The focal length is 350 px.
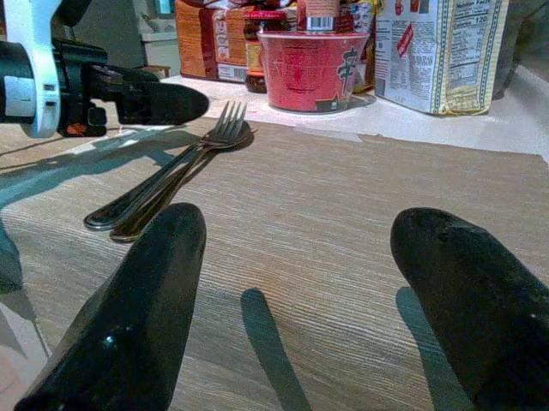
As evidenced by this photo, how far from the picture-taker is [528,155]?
271mm

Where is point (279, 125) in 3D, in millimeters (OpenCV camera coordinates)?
(6, -79, 354)

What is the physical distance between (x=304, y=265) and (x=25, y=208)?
0.174 meters

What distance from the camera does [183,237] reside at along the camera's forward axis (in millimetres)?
84

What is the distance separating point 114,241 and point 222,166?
10.3 cm

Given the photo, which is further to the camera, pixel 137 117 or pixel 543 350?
pixel 137 117

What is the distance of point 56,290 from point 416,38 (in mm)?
408

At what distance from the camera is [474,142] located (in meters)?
0.309

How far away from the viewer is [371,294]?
0.463 ft

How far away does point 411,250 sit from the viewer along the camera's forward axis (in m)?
0.093

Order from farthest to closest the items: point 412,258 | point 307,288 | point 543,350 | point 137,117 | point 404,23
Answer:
point 404,23, point 137,117, point 307,288, point 412,258, point 543,350

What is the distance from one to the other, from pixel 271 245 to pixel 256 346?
0.047 m

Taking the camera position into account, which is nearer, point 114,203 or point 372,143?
point 114,203

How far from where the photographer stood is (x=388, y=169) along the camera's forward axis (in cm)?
24.9

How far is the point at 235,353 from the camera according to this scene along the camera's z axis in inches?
6.30

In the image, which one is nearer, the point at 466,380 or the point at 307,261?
the point at 466,380

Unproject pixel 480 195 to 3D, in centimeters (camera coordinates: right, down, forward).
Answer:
(12.9, -0.4, 21.4)

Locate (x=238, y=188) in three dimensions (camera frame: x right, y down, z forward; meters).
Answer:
(-0.023, -0.009, 0.228)

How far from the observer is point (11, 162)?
26.9 centimetres

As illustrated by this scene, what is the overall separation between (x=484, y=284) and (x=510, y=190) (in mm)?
191

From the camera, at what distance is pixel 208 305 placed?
5.97 inches

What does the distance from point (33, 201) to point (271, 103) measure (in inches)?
11.31

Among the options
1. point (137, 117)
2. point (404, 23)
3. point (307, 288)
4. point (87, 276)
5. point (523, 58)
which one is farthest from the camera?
point (523, 58)
